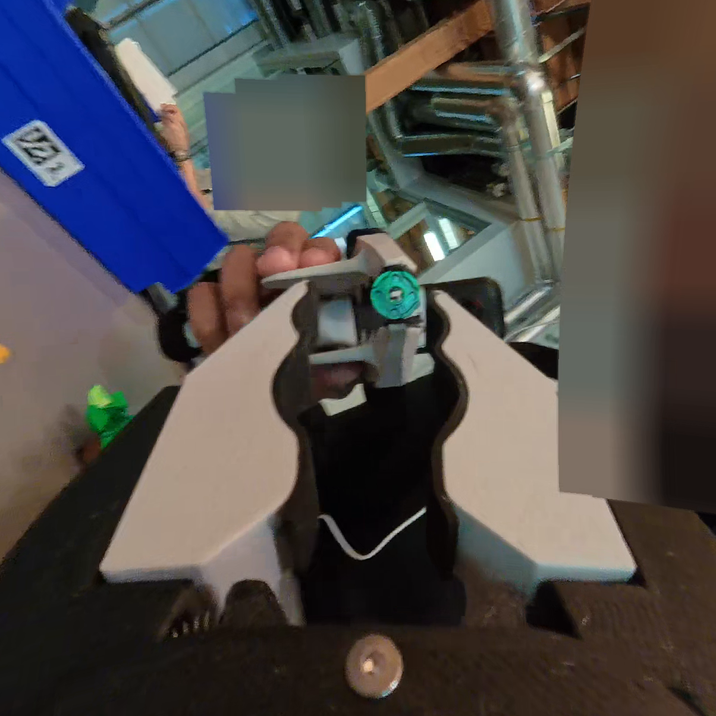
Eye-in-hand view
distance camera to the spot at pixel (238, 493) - 7.5 cm.
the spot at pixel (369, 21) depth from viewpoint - 359.4 cm.
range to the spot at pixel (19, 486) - 17.3 cm.
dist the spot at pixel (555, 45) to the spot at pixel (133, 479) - 347.2 cm.
